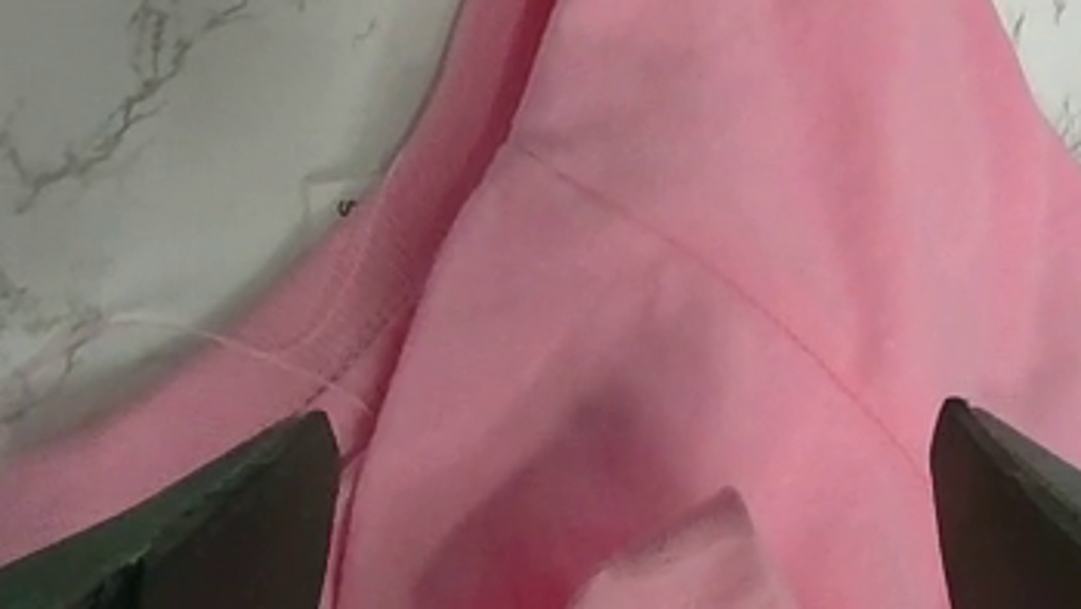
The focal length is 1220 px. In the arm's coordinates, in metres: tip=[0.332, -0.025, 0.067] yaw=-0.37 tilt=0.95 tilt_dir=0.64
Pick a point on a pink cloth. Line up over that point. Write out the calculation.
Pink cloth: at (730, 202)
Where the gripper would land: (451, 386)
Gap right in the picture ≈ 0.051 m
Gap up in the picture ≈ 0.026 m
Picture right, in the arm's axes = (cos(yaw), sin(yaw)) = (cos(-0.37), sin(-0.37)) = (0.932, -0.362)
Picture up, in the arm's axes = (-sin(yaw), cos(yaw)) = (0.362, 0.932)
Move = gap right × picture right + gap up × picture up = 0.051 × (0.932, -0.362) + 0.026 × (0.362, 0.932) = (0.057, 0.006) m
New position = tip + move = (0.332, -0.025) + (0.057, 0.006) = (0.389, -0.019) m
Distance to move = √(0.057² + 0.006²) = 0.057 m
Lined up before moving (within 0.02 m)? 0.057 ≥ 0.02, so no
